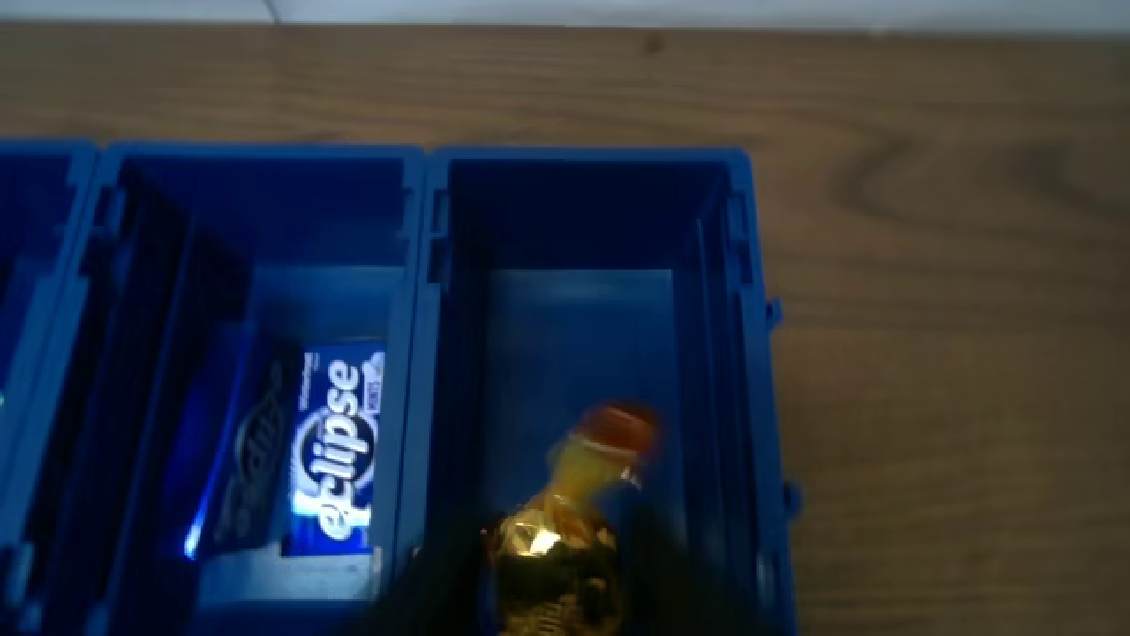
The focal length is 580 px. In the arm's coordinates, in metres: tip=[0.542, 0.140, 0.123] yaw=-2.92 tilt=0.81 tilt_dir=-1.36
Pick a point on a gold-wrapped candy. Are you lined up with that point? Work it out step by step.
Gold-wrapped candy: pixel (557, 541)
Spot straight below the gripper: (563, 501)
Offset right in the picture ≈ -0.001 m
Offset up in the picture ≈ -0.006 m
Picture right, in the arm's axes = (cos(yaw), sin(yaw)) = (cos(-2.92), sin(-2.92)) = (-0.976, -0.220)
Picture up, in the arm's axes = (-sin(yaw), cos(yaw)) = (0.220, -0.976)
Move = offset right · picture right + offset up · picture up = -0.001 · (-0.976, -0.220) + (-0.006) · (0.220, -0.976) = (0.000, 0.006) m
Target = tip + move = (0.542, 0.140) + (0.000, 0.006) = (0.542, 0.146) m
Distance to move = √(0.000² + 0.006²) = 0.006 m
Lined up (within 0.02 m)? 0.006 < 0.02, so yes
